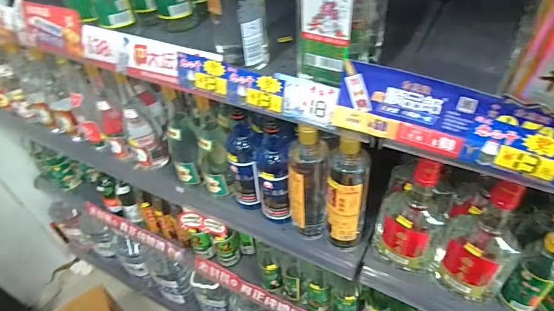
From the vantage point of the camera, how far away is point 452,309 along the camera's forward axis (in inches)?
24.88

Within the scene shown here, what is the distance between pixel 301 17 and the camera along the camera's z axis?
41.5 centimetres

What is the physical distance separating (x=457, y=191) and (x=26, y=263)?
170.5cm

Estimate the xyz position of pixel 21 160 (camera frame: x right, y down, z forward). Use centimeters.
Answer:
(-89.0, 1.8, 129.6)

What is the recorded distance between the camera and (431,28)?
57.8 cm

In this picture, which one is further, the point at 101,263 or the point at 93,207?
the point at 101,263

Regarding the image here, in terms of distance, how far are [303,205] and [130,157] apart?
1.566 feet

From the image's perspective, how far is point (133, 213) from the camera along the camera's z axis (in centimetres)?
111.8

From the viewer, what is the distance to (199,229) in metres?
0.964

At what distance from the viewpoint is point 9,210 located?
1436 mm

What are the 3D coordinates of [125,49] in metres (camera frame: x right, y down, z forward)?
(-0.236, -0.166, 0.580)

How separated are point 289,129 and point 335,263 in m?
0.279

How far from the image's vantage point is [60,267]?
5.567 ft

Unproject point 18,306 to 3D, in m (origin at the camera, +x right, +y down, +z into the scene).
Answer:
(-1.052, 0.615, 1.514)

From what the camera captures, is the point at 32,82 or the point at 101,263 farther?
the point at 101,263

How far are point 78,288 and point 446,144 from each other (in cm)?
170.1

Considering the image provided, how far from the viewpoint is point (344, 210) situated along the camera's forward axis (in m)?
0.607

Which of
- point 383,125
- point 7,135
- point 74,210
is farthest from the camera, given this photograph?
point 74,210

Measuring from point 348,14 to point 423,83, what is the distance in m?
0.107

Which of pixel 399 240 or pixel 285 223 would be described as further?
pixel 285 223

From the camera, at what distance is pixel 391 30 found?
567 mm

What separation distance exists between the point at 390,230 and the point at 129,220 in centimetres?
83.9

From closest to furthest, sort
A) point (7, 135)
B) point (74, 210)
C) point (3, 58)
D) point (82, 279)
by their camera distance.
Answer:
point (3, 58), point (7, 135), point (74, 210), point (82, 279)
